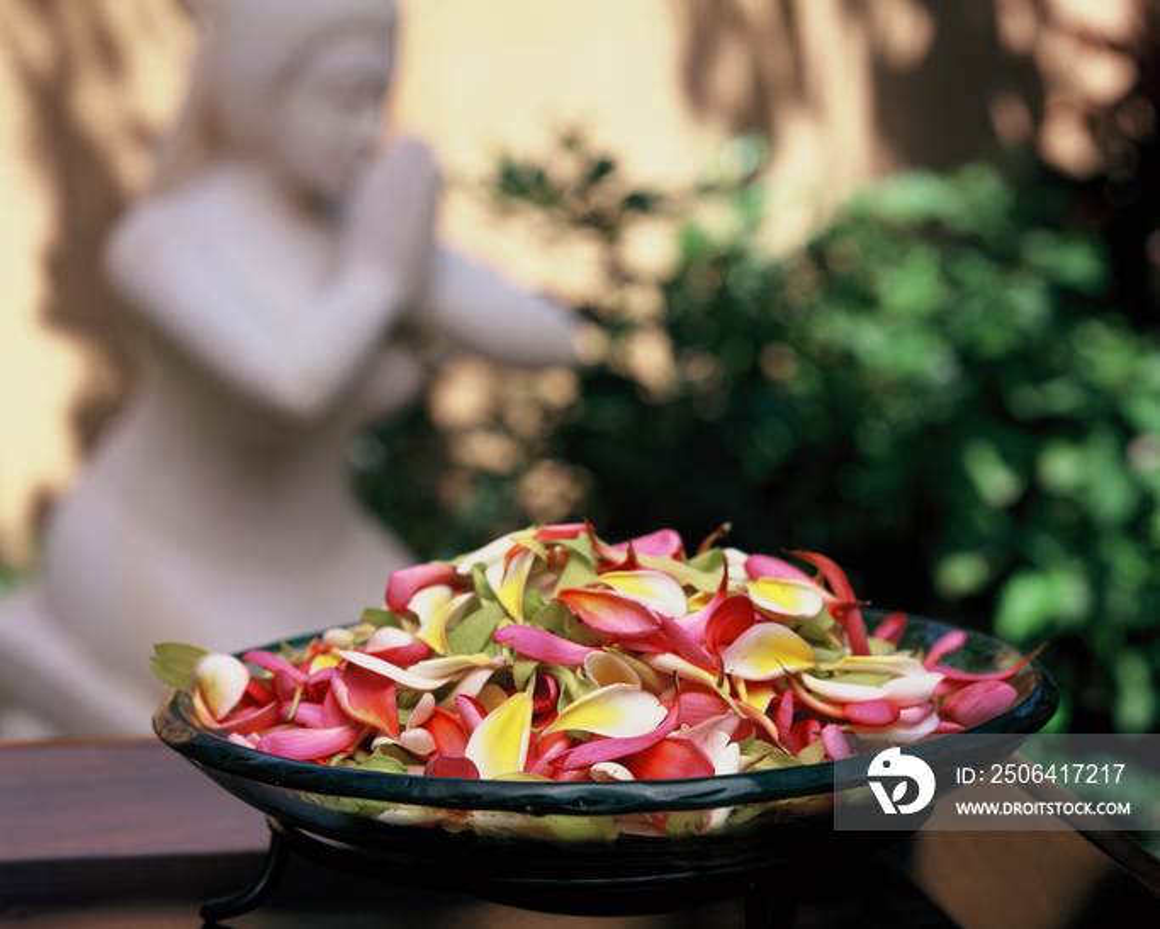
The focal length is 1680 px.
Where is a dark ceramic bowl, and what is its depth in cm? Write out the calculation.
Position in the image: (595, 809)
Edge pixels: (174, 748), (1050, 714)
Size in pixels = sqrt((1050 - 174)^2 + (748 - 714)^2) = 877 px
True size: about 33.4 cm
Depth = focal length * true size / size in pixels = 1680 * 33.4 / 877 = 64.0 cm
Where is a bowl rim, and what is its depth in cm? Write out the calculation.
Position in the image: (595, 793)
Edge pixels: (180, 753), (1057, 705)
Size in pixels = sqrt((1057 - 180)^2 + (753 - 705)^2) = 878 px
True size: about 33.1 cm
Depth = focal length * true size / size in pixels = 1680 * 33.1 / 878 = 63.3 cm
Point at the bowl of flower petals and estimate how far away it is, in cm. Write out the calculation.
Position in the image: (588, 709)
Edge pixels: (160, 736), (1050, 681)
Size in pixels = sqrt((1050 - 160)^2 + (736 - 681)^2) = 892 px
True size: about 37.5 cm
Depth = focal length * true size / size in pixels = 1680 * 37.5 / 892 = 70.6 cm
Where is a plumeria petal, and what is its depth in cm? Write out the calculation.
Position in the image: (615, 746)
Edge pixels: (556, 766), (678, 722)
Size in pixels = sqrt((678 - 556)^2 + (766 - 722)^2) = 130 px
True size: about 5.1 cm
Depth = focal length * true size / size in pixels = 1680 * 5.1 / 130 = 65.9 cm
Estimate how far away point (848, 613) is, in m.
0.782
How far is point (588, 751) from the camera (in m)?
0.662
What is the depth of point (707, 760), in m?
0.658
